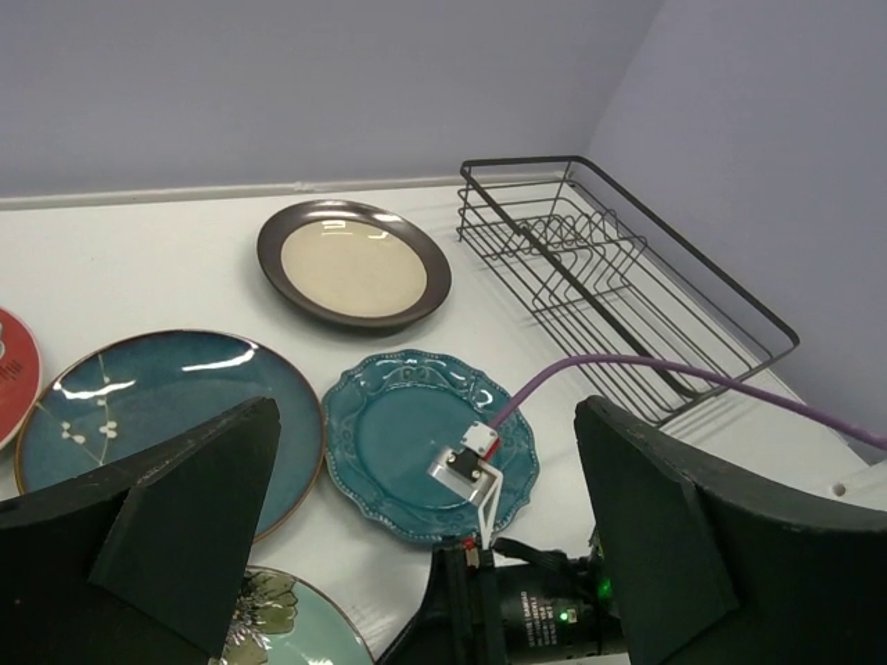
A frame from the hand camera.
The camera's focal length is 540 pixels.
How far away does the dark teal plate located at (405, 405) sit from the point where this was shot? Tell me briefly.
It's roughly 521 mm from the lens.
Left or right: which way must the jaws travel to line up with the red plate located at (20, 356)? Tell me briefly.
The answer is left.
How far forward must the end effector still travel before its fingertips draw level with the red plate located at (20, 356)? Tell me briefly.
Roughly 174 mm ahead of the tips.
Tell me which way, left or right, the TCP should go for the dark teal plate located at (405, 405). Tell me briefly.
Left!
